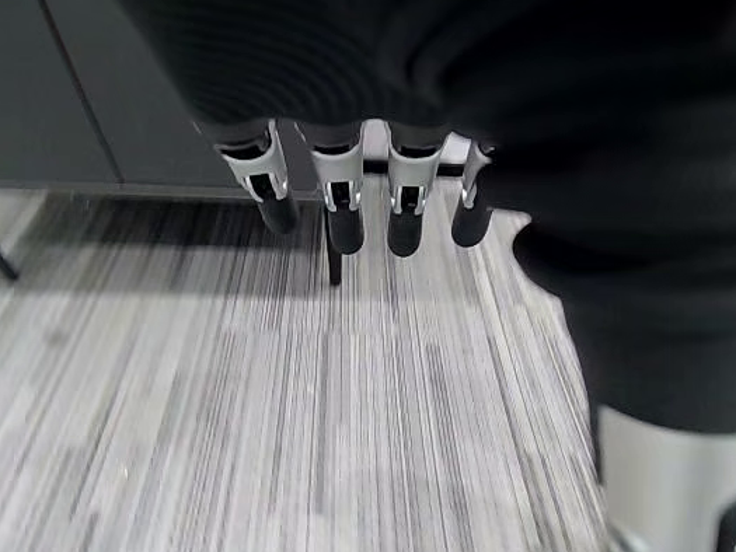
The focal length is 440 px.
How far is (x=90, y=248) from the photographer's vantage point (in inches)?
32.80

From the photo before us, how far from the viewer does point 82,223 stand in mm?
869

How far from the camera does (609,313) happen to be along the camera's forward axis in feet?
0.20

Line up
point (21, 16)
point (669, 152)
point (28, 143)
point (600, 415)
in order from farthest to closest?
point (28, 143), point (21, 16), point (600, 415), point (669, 152)

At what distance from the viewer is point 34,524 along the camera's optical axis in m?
0.54

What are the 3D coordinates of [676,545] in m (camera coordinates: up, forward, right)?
(-0.058, 0.088, 0.066)

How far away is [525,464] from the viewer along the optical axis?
630mm

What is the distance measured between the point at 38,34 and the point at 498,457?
785 millimetres

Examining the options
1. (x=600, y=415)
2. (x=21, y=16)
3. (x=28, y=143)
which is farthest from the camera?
(x=28, y=143)

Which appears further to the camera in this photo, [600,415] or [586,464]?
[586,464]

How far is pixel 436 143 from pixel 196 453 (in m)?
0.62

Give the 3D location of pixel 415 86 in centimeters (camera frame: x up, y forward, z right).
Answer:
(2.8, 6.7, 0.7)

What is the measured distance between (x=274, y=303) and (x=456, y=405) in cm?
36.5

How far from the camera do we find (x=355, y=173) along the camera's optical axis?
143 mm

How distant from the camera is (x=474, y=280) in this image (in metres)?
0.88

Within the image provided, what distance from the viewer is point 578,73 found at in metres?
0.05

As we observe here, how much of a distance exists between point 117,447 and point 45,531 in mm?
117

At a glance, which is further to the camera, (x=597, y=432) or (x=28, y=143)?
(x=28, y=143)

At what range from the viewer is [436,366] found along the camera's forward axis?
28.92 inches

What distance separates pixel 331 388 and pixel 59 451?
0.38 metres

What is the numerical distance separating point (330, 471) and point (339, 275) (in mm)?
351

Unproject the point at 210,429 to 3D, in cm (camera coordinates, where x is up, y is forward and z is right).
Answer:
(-22.4, 63.2, -22.7)

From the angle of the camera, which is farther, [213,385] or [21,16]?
[213,385]
